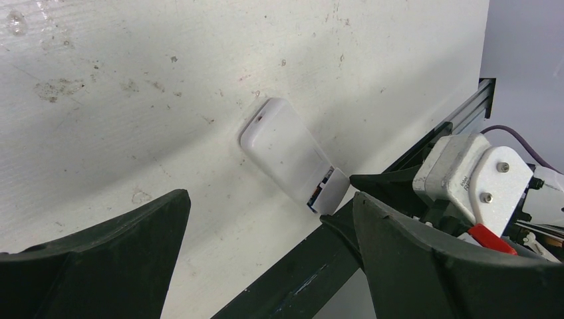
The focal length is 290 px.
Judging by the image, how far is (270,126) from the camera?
0.231 metres

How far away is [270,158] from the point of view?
24.1 cm

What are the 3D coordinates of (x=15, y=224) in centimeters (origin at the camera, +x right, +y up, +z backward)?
(-14.5, -3.4, -15.6)

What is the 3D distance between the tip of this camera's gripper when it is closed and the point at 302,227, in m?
0.183

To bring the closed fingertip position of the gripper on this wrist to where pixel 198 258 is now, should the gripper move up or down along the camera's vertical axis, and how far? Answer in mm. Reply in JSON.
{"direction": "down", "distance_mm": 63}

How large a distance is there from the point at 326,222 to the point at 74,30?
0.793 ft

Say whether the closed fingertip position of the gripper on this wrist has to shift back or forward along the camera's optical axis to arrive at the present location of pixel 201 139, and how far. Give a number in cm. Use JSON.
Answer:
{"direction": "forward", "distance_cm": 6.5}

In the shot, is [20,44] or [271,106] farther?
[271,106]

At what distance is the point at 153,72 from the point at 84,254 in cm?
14.0

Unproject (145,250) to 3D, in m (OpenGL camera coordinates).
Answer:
(-0.048, -0.031, -0.102)

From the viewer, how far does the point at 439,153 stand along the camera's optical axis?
160 millimetres

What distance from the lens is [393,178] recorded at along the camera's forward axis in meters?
0.260

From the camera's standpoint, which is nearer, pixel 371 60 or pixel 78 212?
pixel 78 212

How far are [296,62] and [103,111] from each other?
158 mm

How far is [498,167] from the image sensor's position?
0.145 m

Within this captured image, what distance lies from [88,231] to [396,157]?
0.407 meters

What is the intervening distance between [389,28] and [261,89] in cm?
19.3

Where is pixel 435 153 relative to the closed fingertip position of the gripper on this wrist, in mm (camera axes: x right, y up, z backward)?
(93, 22, -13)

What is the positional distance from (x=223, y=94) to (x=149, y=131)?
2.38 inches

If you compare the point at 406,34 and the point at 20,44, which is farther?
the point at 406,34

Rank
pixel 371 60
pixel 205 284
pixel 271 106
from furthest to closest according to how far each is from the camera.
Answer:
pixel 371 60 → pixel 205 284 → pixel 271 106

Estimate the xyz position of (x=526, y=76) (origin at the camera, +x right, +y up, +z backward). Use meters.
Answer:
(0.494, 0.173, -0.571)

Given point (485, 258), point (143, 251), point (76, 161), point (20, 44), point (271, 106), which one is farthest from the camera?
point (271, 106)

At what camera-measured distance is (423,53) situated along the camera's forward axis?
393mm

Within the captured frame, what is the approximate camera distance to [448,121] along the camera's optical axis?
1.703 ft

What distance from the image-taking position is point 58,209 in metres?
0.167

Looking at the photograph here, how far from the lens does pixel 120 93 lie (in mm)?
172
